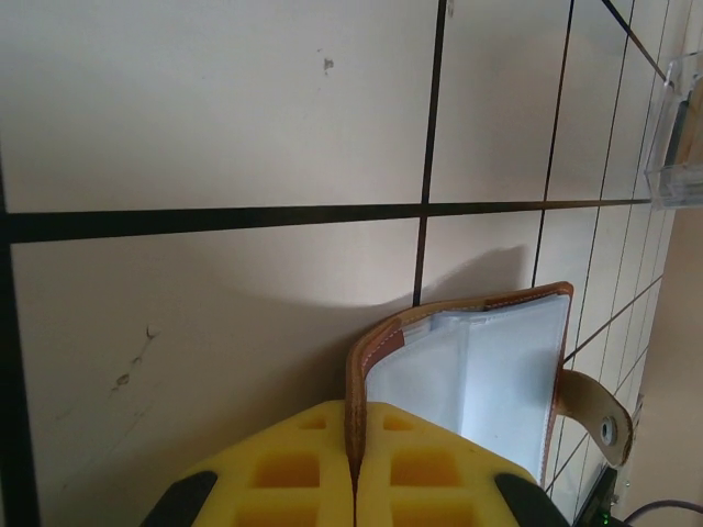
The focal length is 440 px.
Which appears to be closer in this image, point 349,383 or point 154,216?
point 154,216

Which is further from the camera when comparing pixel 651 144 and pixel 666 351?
pixel 666 351

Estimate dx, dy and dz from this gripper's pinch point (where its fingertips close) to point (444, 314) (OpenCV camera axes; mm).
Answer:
(27, -20, 36)

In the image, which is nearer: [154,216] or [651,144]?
[154,216]

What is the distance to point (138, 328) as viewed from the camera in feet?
0.233

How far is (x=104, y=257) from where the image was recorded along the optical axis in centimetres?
6.5

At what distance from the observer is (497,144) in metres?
0.153

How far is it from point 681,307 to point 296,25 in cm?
72.5

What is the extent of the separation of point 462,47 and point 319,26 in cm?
5.8

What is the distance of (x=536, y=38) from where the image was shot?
16.2cm

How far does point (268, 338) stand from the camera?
0.092 meters

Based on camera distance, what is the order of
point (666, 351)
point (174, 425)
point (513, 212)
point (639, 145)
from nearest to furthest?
point (174, 425)
point (513, 212)
point (639, 145)
point (666, 351)

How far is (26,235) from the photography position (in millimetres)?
58

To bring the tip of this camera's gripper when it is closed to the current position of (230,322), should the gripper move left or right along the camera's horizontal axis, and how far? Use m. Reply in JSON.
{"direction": "left", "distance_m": 0.024}

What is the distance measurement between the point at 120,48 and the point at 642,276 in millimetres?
509

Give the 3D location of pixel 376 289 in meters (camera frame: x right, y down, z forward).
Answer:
(0.007, 0.006, 0.116)

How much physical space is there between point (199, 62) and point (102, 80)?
1.6 centimetres

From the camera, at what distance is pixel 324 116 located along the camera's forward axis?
0.302 feet

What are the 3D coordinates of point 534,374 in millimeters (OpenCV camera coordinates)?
(69, 41, 162)

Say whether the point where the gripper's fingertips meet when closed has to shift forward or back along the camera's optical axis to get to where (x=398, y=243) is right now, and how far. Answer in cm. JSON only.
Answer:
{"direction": "forward", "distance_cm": 2.6}

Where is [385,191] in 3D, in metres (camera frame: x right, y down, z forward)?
(0.009, -0.019, 0.111)

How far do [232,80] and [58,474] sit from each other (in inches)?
2.73

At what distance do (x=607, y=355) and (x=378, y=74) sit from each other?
1.249 feet

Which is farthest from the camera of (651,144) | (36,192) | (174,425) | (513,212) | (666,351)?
(666,351)

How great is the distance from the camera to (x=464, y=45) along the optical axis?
12.7cm

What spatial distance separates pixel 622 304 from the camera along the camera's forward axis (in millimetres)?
389

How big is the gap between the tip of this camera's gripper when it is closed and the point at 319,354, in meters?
0.019
